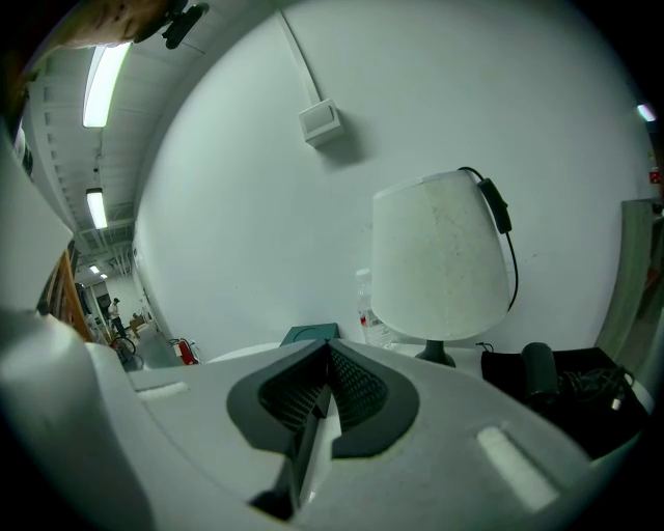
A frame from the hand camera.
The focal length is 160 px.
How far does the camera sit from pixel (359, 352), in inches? About 3.1 inches
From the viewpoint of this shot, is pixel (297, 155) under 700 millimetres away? Yes
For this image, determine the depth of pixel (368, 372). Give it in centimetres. About 6.0 centimetres
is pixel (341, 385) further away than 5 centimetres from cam Yes
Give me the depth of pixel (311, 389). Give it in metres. About 0.077 metres
